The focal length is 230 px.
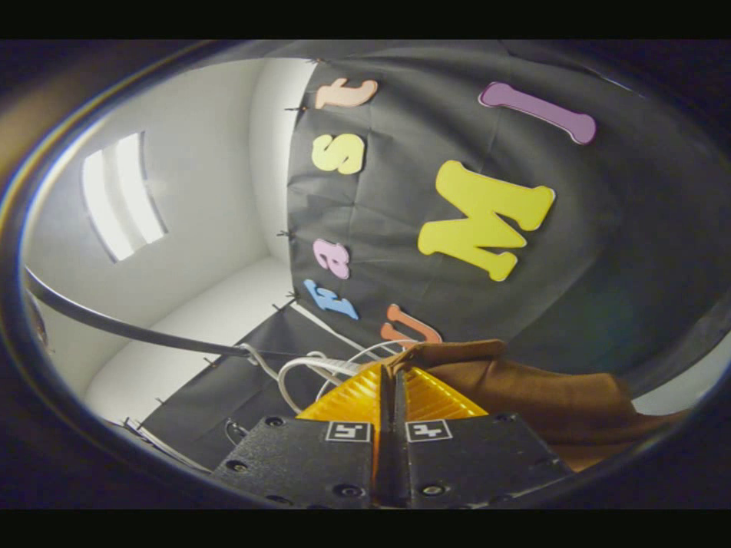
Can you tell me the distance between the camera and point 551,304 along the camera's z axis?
47.7 centimetres

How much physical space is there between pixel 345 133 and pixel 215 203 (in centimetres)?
115.8

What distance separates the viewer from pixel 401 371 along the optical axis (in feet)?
0.414

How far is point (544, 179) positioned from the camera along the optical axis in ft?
1.038

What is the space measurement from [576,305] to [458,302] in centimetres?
39.1

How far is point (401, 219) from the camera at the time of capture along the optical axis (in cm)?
63.7

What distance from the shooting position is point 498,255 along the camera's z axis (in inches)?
20.37

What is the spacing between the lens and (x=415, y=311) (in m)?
0.849

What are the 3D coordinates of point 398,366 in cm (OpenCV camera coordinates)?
(1.9, 6.5, 13.3)

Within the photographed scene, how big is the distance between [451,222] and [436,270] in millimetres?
190

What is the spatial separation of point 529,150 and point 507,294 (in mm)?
455

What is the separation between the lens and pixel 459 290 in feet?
2.195

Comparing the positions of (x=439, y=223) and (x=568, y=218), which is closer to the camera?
(x=568, y=218)

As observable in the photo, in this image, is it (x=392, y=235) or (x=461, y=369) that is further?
(x=392, y=235)

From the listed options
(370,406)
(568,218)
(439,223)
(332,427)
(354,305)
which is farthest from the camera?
(354,305)

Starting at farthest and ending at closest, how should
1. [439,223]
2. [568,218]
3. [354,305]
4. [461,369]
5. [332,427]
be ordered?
[354,305], [439,223], [568,218], [461,369], [332,427]

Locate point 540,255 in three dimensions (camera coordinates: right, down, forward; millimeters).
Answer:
(412, -63, 431)

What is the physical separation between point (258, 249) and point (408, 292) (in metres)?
1.539

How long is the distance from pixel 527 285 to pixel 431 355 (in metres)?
0.532

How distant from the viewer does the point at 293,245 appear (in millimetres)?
1056

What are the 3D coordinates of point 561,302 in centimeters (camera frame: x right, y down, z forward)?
(53.1, 7.5, 45.2)

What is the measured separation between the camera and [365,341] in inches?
48.15

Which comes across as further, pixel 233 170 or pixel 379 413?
pixel 233 170
